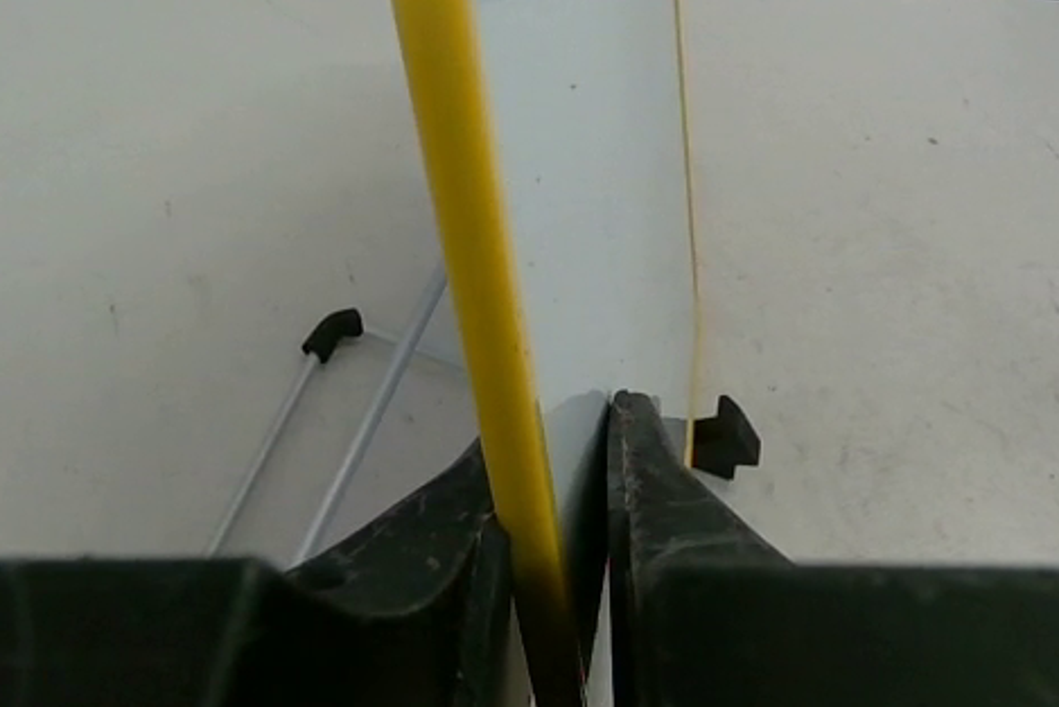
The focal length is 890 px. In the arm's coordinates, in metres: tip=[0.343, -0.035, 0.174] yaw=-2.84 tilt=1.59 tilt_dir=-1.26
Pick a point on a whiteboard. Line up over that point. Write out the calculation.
Whiteboard: at (583, 150)
Where the gripper would land: (576, 413)
Gap right in the picture ~ -0.012 m
Gap up in the picture ~ 0.016 m
Picture right, in the arm's axes = (cos(yaw), sin(yaw)) = (cos(-2.84), sin(-2.84)) = (-0.955, -0.297)
Picture up, in the arm's axes = (-sin(yaw), cos(yaw)) = (0.297, -0.955)
Move = gap right * picture right + gap up * picture up = -0.012 * (-0.955, -0.297) + 0.016 * (0.297, -0.955) = (0.016, -0.012) m
Target = tip + move = (0.343, -0.035) + (0.016, -0.012) = (0.359, -0.047) m
Distance to move = sqrt(0.016**2 + (-0.012)**2) = 0.02000 m
Lined up already (within 0.02 m)? 0.02000 >= 0.02, so no
